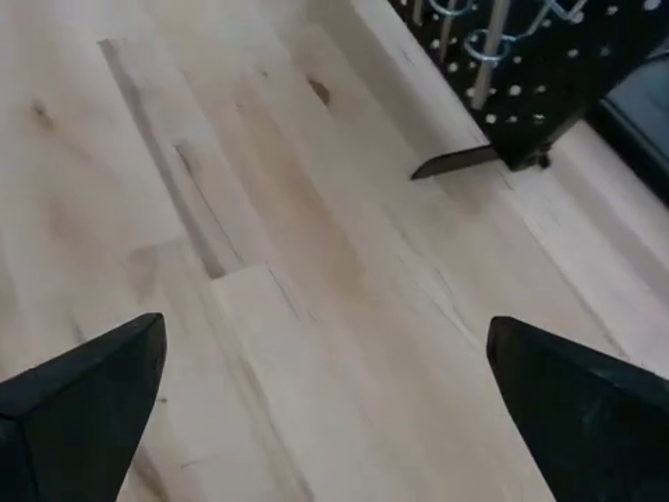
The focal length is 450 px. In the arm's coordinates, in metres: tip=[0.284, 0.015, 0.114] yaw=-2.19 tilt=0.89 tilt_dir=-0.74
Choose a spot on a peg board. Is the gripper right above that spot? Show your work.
Peg board: pixel (565, 63)
Spot straight below the gripper: (269, 418)
Gap right in the image ≈ 0.155 m
Gap up in the image ≈ 0.179 m
Image right, in the arm's axes = (cos(yaw), sin(yaw)) = (cos(-2.19), sin(-2.19)) = (-0.580, -0.814)
Image up, in the arm's axes = (-sin(yaw), cos(yaw)) = (0.814, -0.580)
Move = gap right * image right + gap up * image up = 0.155 * (-0.580, -0.814) + 0.179 * (0.814, -0.580) = (0.056, -0.230) m
Goal = tip + move = (0.284, 0.015) + (0.056, -0.230) = (0.340, -0.215) m
Length of the move = sqrt(0.056^2 + (-0.230)^2) = 0.237 m
Lined up (within 0.02 m)? 0.237 >= 0.02, so no
